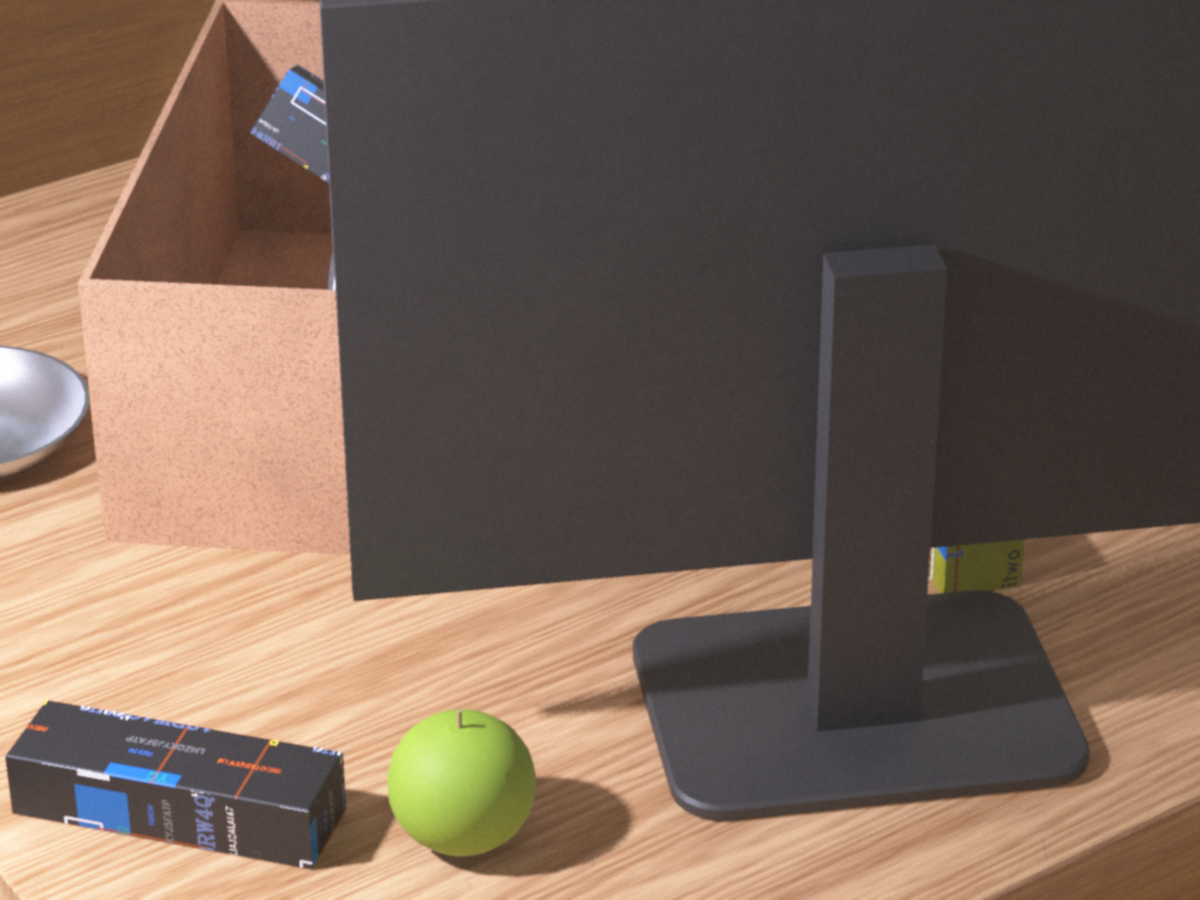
**What depth would a depth sensor at the camera report for the box at <177, 783>?**
approx. 1.60 m

**How much is the distance from the monitor at <772, 344> to the box at <177, 783>?**
approx. 0.37 m

**Quick one: depth of the monitor at <772, 344>?**
approx. 1.58 m

**Depth estimate for the point at <624, 670>, please.**
approx. 1.74 m

